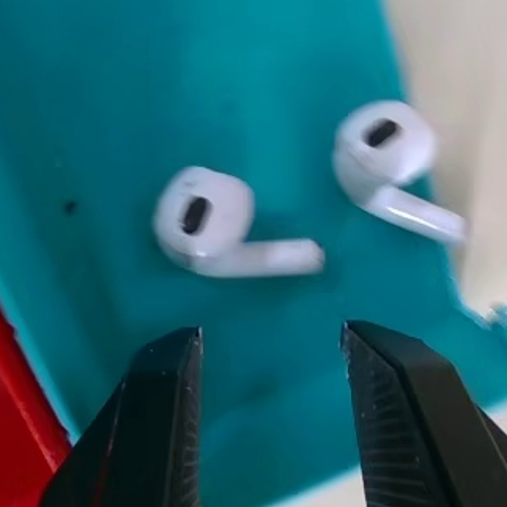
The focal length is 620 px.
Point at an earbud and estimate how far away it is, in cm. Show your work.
Pixel: (384, 144)
Edges: (368, 104), (411, 231)
Size in the image = √((411 − 368)² + (231 − 104)²) = 134 px
True size ≈ 2.7 cm
Distance from the camera = focal length × true size ÷ size in the image = 620 × 2.7 ÷ 134 = 12.5 cm
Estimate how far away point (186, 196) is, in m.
0.114
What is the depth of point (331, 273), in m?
0.131
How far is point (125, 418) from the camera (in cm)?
7.0
